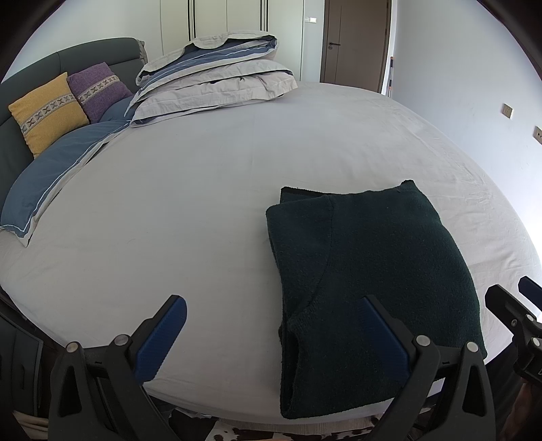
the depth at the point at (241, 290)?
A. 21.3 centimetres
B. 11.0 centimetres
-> A. 21.3 centimetres
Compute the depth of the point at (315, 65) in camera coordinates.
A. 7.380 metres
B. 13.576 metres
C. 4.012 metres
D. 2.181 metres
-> D. 2.181 metres
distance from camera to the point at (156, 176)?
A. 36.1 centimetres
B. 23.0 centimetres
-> A. 36.1 centimetres
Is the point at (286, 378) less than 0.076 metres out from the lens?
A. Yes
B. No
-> B. No
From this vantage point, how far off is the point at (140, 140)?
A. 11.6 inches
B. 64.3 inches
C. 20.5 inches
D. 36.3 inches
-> C. 20.5 inches
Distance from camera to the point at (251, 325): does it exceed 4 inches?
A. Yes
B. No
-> A. Yes
